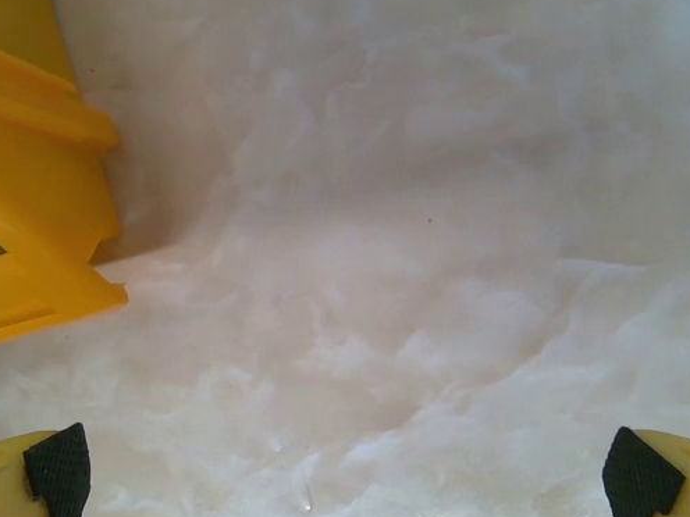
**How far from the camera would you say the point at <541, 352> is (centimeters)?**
The camera is 15.4 centimeters from the point at <541, 352>.

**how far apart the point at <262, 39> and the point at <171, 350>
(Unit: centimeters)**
That's roughly 10.3 centimeters.

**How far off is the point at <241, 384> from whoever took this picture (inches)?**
The depth is 6.8 inches.

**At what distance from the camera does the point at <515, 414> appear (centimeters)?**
Looks like 15.6 centimeters.

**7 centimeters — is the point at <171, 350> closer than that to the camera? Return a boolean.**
False

